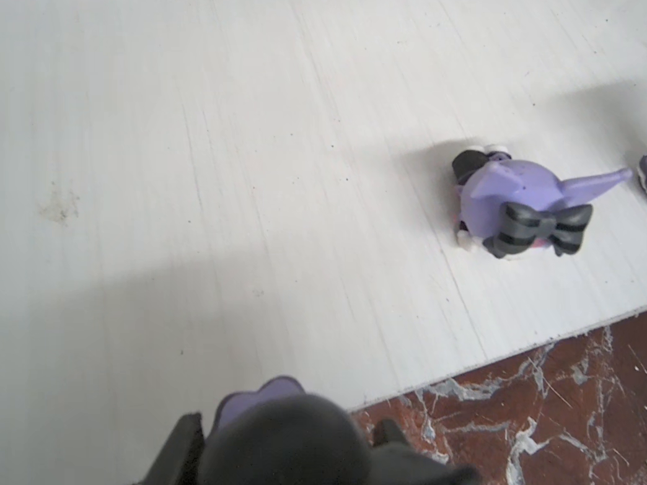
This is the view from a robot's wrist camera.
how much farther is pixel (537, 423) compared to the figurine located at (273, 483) 0.152 m
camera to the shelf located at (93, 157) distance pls 0.156 m
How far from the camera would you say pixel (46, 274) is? 0.138 m
